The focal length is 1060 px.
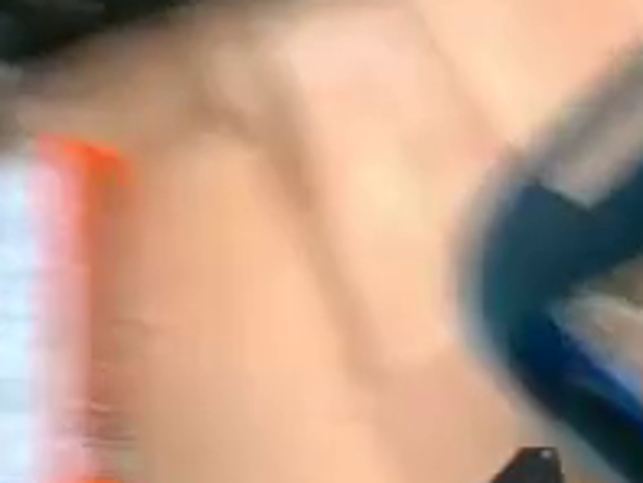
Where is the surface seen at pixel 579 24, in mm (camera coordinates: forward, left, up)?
(364, -90, 75)

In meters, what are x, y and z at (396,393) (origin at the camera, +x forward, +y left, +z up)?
(0.308, -0.023, -0.044)

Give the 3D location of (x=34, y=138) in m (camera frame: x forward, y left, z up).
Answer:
(0.385, 0.095, 0.034)

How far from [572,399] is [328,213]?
0.371ft

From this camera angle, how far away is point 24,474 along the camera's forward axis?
288mm

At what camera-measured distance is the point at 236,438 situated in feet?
1.022

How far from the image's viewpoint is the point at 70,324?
32.3cm

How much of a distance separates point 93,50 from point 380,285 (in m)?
0.145

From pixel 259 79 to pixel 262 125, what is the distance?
0.064 ft

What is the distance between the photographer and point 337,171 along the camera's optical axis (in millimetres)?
353

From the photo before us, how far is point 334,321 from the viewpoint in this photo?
32.4cm

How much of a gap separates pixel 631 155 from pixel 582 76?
0.300ft

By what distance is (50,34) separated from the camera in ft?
1.306

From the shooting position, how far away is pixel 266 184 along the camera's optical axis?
1.168 ft

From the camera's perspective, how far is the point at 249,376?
32.1cm

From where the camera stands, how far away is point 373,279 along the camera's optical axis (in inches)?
12.95

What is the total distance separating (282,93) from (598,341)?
16.1 centimetres
